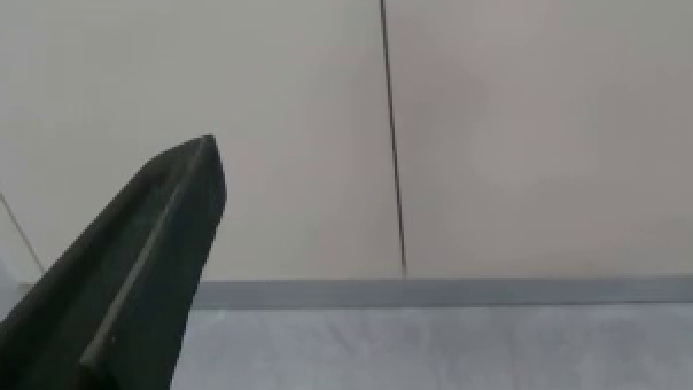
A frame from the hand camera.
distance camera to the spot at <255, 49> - 0.671 m
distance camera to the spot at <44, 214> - 0.829 m
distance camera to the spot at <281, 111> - 0.718 m
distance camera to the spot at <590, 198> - 0.769 m
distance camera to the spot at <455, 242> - 0.830 m
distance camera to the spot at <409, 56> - 0.664 m
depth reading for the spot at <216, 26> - 0.657 m
